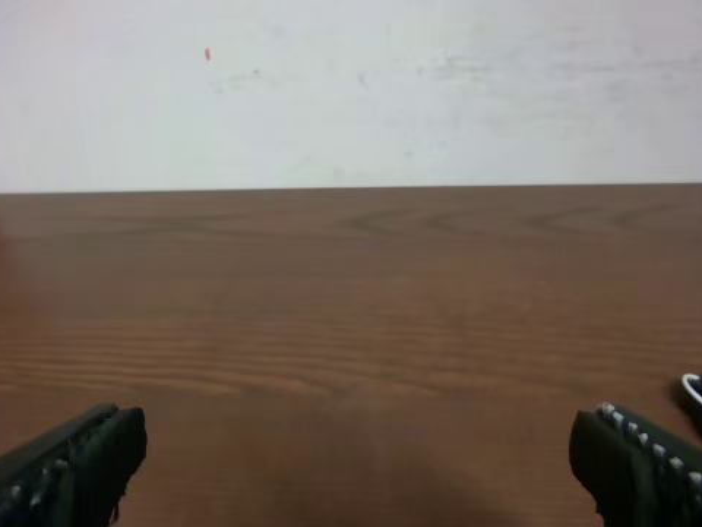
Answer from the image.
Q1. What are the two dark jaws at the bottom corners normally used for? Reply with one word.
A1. Gripping

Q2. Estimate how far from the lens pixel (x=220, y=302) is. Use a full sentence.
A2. Seen from the camera, pixel (x=220, y=302) lies at a depth of 41.2 centimeters.

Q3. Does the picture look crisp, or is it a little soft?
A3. A little soft

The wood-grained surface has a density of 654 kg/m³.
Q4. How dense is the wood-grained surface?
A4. 654 kg/m³

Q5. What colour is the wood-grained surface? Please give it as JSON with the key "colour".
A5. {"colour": "brown"}

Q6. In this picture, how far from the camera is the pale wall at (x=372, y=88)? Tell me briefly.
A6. The depth at the pale wall at (x=372, y=88) is 54.3 centimeters.

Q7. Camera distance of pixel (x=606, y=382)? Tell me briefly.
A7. The image puts pixel (x=606, y=382) at a depth of 31.4 centimeters.

